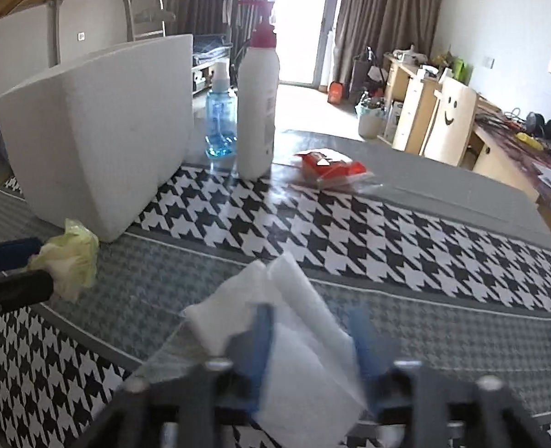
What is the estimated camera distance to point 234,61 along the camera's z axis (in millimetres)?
3148

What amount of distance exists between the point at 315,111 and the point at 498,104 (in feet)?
5.98

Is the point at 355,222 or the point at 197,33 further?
the point at 197,33

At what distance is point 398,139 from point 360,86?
1.34 m

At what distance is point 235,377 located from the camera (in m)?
0.07

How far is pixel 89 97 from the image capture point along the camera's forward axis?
15.5 cm

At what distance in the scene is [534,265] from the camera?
9.02 inches

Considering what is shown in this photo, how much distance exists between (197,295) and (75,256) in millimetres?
102

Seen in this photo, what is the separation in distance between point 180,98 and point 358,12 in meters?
3.46

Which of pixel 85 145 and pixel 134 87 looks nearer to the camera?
pixel 85 145

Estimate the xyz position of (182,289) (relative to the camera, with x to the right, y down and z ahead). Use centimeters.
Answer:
(-7.1, 4.8, 20.2)

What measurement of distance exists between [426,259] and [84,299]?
304 millimetres

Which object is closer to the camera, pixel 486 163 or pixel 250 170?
pixel 250 170

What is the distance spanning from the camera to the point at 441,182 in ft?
1.15

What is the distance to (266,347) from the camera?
90 mm

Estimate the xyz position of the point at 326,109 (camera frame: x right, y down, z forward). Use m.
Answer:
(0.517, -1.244, 2.828)

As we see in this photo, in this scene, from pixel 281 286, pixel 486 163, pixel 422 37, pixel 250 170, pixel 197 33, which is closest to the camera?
pixel 281 286

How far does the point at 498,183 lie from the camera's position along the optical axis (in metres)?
0.38

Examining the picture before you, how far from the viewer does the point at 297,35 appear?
121.17 inches

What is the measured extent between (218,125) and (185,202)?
10.9 cm

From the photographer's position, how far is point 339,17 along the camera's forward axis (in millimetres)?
2687

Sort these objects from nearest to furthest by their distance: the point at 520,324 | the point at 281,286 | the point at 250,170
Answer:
the point at 281,286 → the point at 520,324 → the point at 250,170

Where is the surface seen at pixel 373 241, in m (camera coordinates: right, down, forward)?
(0.090, 0.016, 0.249)
